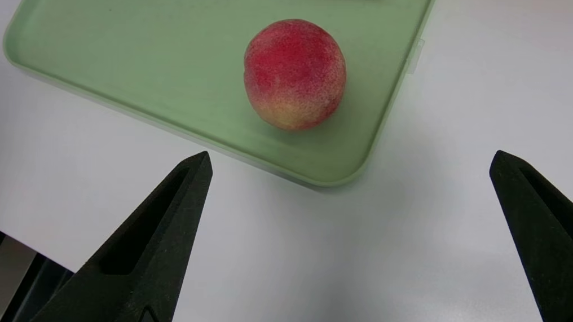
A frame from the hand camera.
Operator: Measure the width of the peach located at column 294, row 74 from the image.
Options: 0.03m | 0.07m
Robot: 0.07m
